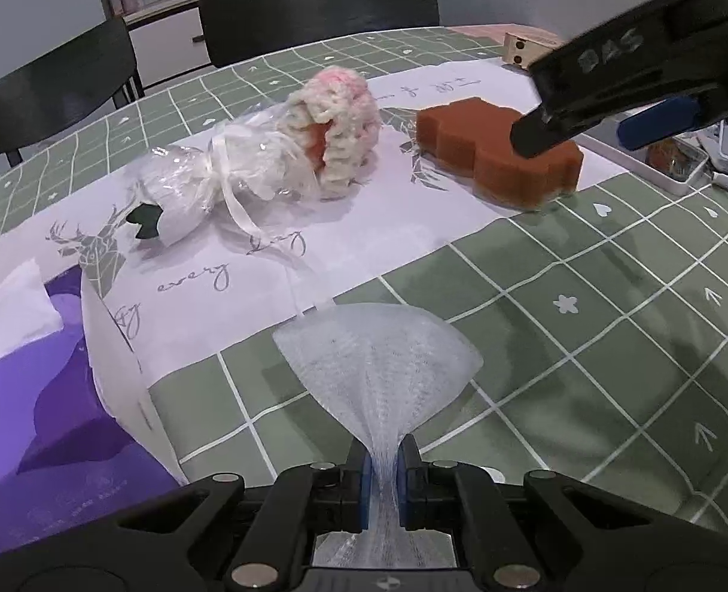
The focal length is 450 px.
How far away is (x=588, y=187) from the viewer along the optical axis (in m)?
0.293

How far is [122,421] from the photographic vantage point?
0.402 feet

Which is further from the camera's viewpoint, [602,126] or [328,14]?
[328,14]

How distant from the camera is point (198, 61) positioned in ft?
5.515

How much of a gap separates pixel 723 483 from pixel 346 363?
17.6 centimetres

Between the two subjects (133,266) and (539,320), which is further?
(133,266)

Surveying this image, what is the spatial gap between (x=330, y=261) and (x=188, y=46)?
1878mm

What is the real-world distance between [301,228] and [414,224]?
0.229 ft

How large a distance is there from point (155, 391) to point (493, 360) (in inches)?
6.42

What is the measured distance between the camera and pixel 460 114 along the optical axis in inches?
12.13

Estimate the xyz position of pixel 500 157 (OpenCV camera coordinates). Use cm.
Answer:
(8.4, -8.8, 26.2)

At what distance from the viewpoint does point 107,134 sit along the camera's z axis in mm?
470

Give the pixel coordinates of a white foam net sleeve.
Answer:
(378, 367)

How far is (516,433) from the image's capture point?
0.559 feet

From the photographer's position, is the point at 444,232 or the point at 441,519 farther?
the point at 444,232

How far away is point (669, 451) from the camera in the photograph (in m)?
0.154

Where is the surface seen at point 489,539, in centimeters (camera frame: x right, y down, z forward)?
(2.1, 4.0, 6.4)

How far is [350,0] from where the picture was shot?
0.641 metres
